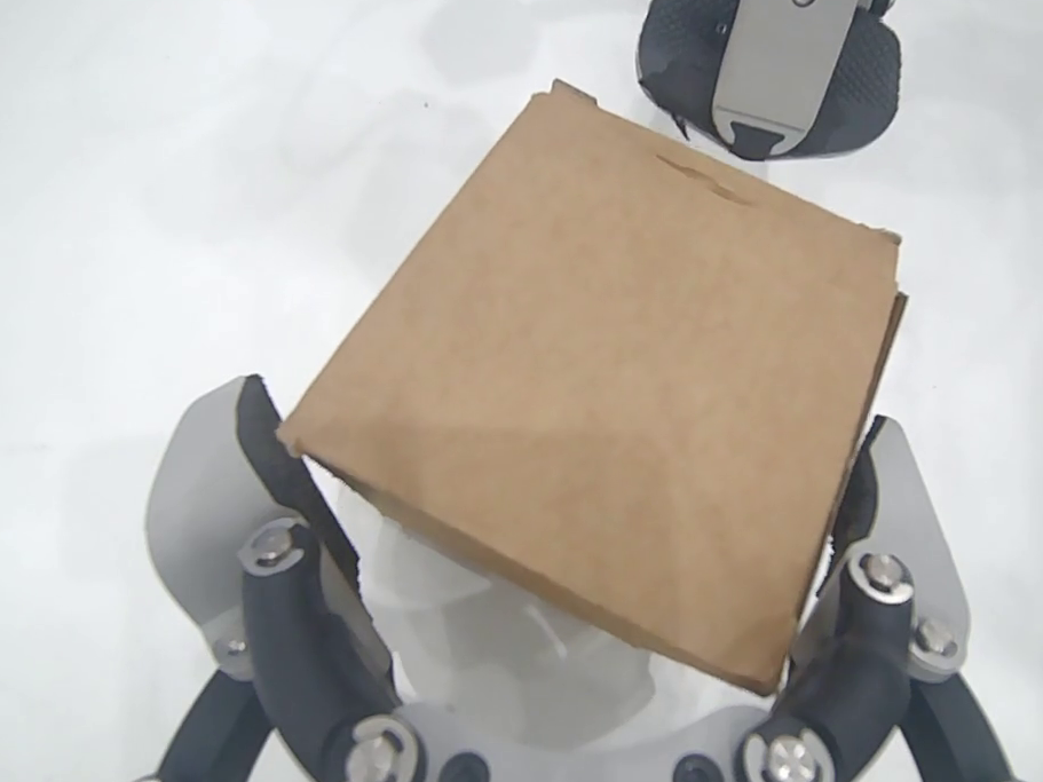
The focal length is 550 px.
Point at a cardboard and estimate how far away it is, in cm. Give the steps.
Pixel: (614, 379)
Endpoints: (397, 272), (844, 476)
Size in pixels = √((844 − 397)² + (476 − 272)²) = 491 px
Actual size ≈ 8.5 cm
Depth = focal length × actual size ÷ size in pixels = 550 × 8.5 ÷ 491 = 9.5 cm
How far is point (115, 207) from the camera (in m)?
0.169
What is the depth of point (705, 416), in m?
0.093
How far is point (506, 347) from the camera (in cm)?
9.2
